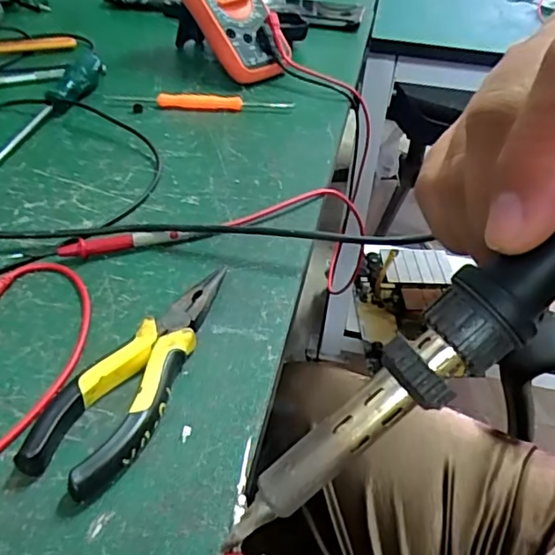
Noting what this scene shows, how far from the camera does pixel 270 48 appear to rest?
576 millimetres

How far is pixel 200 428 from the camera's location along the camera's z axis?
27.6cm

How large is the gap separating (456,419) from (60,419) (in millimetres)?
396

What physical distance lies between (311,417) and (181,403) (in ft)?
0.873

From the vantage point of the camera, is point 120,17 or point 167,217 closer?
point 167,217

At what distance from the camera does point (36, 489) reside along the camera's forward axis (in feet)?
0.815

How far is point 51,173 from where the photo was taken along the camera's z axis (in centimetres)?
44.2

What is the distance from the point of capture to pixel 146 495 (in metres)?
0.250

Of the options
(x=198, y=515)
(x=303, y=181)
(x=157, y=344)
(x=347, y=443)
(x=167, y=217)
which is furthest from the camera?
(x=303, y=181)

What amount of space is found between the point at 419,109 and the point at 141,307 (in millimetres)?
1021

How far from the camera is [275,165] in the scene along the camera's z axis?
46.2cm

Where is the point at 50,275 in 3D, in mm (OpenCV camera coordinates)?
(-141, -1, 355)

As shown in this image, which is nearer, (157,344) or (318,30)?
(157,344)

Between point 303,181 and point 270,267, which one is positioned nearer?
point 270,267

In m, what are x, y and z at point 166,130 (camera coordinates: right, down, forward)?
(-0.098, -0.130, 0.505)

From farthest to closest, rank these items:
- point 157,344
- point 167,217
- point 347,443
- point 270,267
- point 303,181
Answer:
1. point 303,181
2. point 167,217
3. point 270,267
4. point 157,344
5. point 347,443

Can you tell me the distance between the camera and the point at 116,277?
356 mm

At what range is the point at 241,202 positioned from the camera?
0.422m

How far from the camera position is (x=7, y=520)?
238mm

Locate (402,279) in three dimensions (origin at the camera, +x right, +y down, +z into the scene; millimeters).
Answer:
(260, 5, 1185)

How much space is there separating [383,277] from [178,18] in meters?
0.679

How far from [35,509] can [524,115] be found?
0.238 m

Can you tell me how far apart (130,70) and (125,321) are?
361 mm
